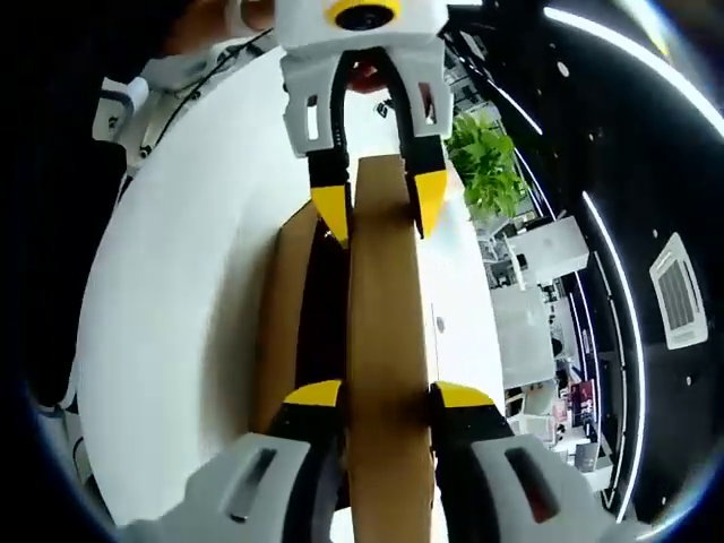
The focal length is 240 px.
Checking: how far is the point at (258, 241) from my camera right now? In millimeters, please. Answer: about 250 mm
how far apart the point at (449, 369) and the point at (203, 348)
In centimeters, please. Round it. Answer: about 49 cm
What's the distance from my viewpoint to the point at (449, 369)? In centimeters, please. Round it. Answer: about 50 cm
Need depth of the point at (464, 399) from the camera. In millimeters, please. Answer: about 84 mm
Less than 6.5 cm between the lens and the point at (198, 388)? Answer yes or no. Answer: no
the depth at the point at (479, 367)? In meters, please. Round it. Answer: about 0.66 m
